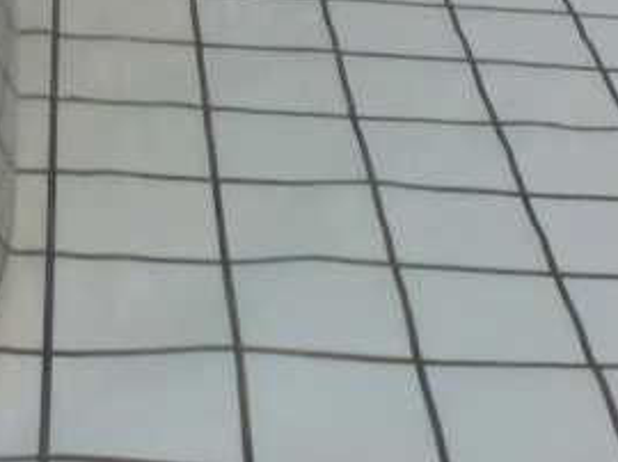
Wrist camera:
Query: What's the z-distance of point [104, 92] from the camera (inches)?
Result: 16.6 inches
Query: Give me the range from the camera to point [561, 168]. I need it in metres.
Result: 0.427 metres
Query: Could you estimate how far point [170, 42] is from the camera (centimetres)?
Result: 44.8 centimetres
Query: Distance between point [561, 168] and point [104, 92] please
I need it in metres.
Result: 0.140 metres
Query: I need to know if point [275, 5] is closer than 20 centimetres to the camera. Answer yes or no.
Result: no
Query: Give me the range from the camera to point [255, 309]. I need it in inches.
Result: 14.0 inches
